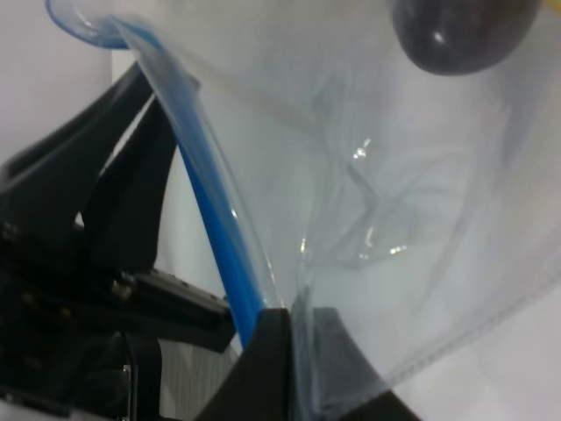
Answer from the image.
[request] Need depth of pixel <436, 380> from the camera. [millimeters] Answer in a sentence.
[reply] It's 253 mm away.
[request] Need depth of pixel <59, 47> from the camera. [millimeters] Answer in a sentence.
[reply] It's 725 mm away.
[request] Need depth of pixel <408, 261> from the camera. [millimeters] Answer in a sentence.
[reply] It's 244 mm away.
[request] Need depth of pixel <516, 100> from the camera. [millimeters] Answer in a sentence.
[reply] It's 213 mm away.
[request] Need depth of pixel <546, 126> from the camera. [millimeters] Answer in a sentence.
[reply] It's 200 mm away.
[request] Need depth of pixel <550, 197> from the camera. [millimeters] Answer in a sentence.
[reply] It's 188 mm away.
[request] How far is pixel <173, 213> from me, looking through this camera (millimeters)? Tell me briefly.
[reply] 598 mm from the camera.
